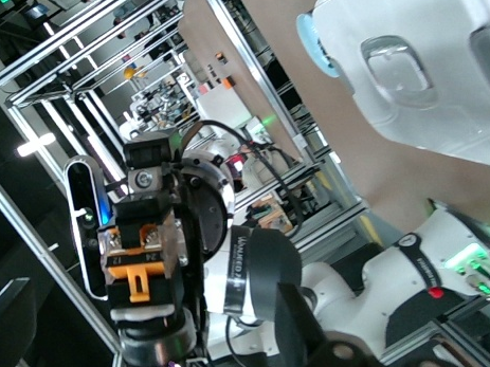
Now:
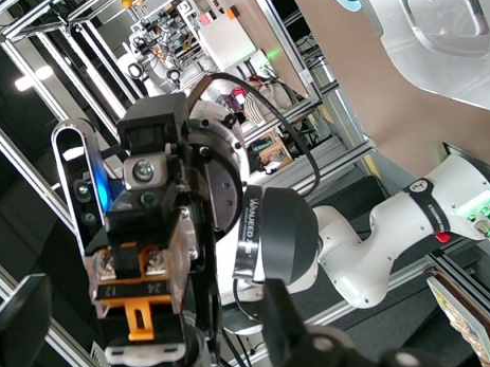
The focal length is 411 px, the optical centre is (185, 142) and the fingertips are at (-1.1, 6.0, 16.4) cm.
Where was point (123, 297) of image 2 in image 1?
[126, 264]
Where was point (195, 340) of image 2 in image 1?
[182, 310]
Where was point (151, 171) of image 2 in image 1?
[150, 179]
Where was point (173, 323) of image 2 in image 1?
[164, 287]
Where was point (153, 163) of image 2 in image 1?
[152, 173]
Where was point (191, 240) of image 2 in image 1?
[181, 248]
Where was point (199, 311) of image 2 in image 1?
[187, 300]
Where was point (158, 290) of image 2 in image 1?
[153, 258]
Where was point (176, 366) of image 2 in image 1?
[166, 322]
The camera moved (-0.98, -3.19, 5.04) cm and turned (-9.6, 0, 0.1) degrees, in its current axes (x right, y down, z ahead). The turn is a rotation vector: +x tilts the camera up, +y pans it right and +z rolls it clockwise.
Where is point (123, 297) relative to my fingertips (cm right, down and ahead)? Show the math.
In image 1: (126, 264)
Lens distortion: small
Without the rotation = (126, 264) rotated by (9.6, 0, -0.1) degrees = (128, 192)
Parallax in y = 192 − 297 = -105 px
Pixels from centre = 192 − 142 = 50 px
Depth = (focal length × move down − pixels from centre × move ahead) ÷ parallax = (411 × (-3.19) − 50 × 5.04) ÷ (-105) = (-1311.09 − 252) ÷ (-105) = -1563.09 ÷ (-105) = 14.9 cm
Right of the camera = (x − centre x) × depth ÷ focal length = (123 − 185) × 14.9 ÷ 411 = -2.2 cm
Down from the camera = (y − centre y) × depth ÷ focal length = (297 − 142) × 14.9 ÷ 411 = 5.6 cm
Offset = (right, down, depth) − fingertips = (-2.2, 5.6, 14.9) − (-1.1, 6.0, 16.4) = (-1.1, -0.4, -1.5) cm
Is that point where the fingertips would close? yes
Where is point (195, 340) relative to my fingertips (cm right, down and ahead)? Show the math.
In image 1: (182, 310)
Lens distortion: small
Without the rotation = (182, 310) rotated by (9.6, 0, -0.1) degrees = (182, 234)
Parallax in y = 234 − 340 = -106 px
Pixels from centre = 234 − 142 = 92 px
Depth = (focal length × move down − pixels from centre × move ahead) ÷ parallax = (411 × (-3.19) − 92 × 5.04) ÷ (-106) = (-1311.09 − 463.68) ÷ (-106) = -1774.77 ÷ (-106) = 16.7 cm
Right of the camera = (x − centre x) × depth ÷ focal length = (195 − 185) × 16.7 ÷ 411 = 0.4 cm
Down from the camera = (y − centre y) × depth ÷ focal length = (340 − 142) × 16.7 ÷ 411 = 8.0 cm
Offset = (right, down, depth) − fingertips = (0.4, 8.0, 16.7) − (-1.1, 6.0, 16.4) = (1.5, 2.0, 0.3) cm
Is that point where the fingertips would close? no
